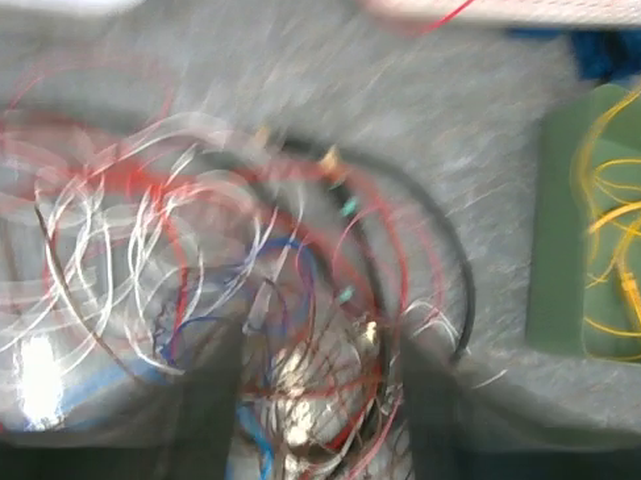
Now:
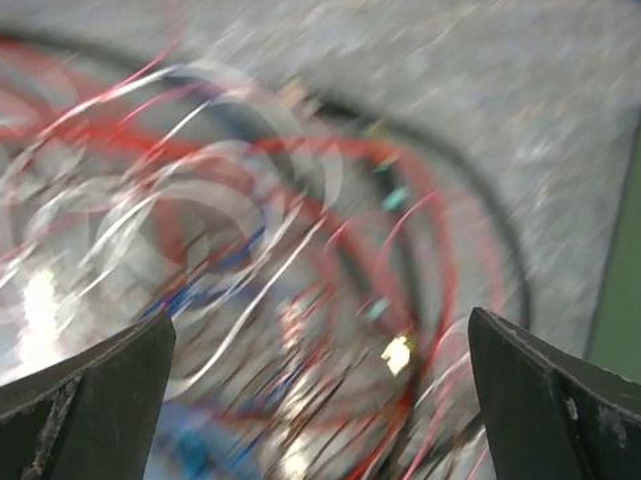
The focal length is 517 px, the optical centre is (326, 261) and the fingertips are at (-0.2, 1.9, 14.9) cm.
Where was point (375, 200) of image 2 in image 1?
[333, 210]
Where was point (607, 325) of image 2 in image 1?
[538, 293]
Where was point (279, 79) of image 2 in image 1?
[251, 126]
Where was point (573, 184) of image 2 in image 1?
[494, 185]
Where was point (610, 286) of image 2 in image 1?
[537, 264]
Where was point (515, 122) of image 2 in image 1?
[440, 142]
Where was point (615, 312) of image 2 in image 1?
[542, 281]
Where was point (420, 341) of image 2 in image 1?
[383, 322]
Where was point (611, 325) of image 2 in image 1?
[540, 292]
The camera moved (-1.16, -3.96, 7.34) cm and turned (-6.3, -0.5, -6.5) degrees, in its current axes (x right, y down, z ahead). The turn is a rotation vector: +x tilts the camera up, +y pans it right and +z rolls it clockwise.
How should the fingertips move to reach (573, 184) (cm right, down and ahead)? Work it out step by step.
Same point in image 1: (494, 185)
Lens distortion: small
With the camera's turn undone = (494, 185) rotated by (6.3, 0.5, 6.5) degrees = (513, 146)
Shift in x = 513 - 573 = -60 px
Pixels from centre = 513 - 326 = 187 px
Depth = (focal length * move right - pixels from centre * move ahead) / shift = (517 * (-1.16) - 187 * 7.34) / (-60) = (-599.72 - 1372.58) / (-60) = -1972.3 / (-60) = 32.9 cm
Right of the camera = (x - centre x) * depth / focal length = (573 - 326) * 32.9 / 517 = 15.7 cm
Down from the camera = (y - centre y) * depth / focal length = (184 - 261) * 32.9 / 517 = -4.9 cm
From the fingertips = (right, down, depth) - fingertips = (15.7, -4.9, 32.9) - (-0.2, 1.9, 14.9) = (15.9, -6.8, 18.0) cm
Would closing now pinch that exact spot? no
